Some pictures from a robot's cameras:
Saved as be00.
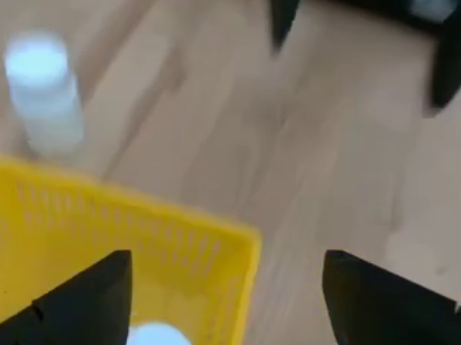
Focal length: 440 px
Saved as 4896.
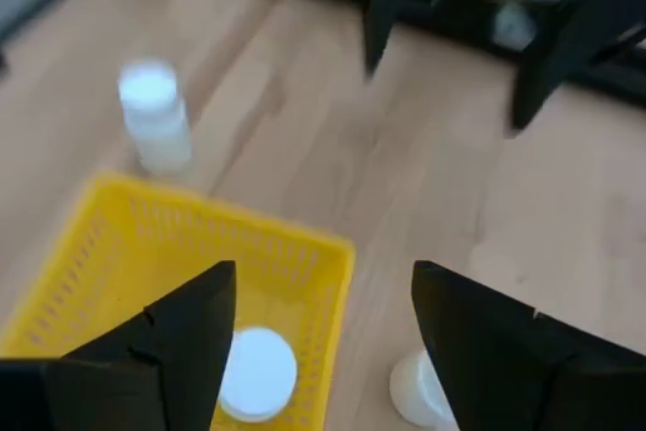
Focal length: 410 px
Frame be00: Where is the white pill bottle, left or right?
left
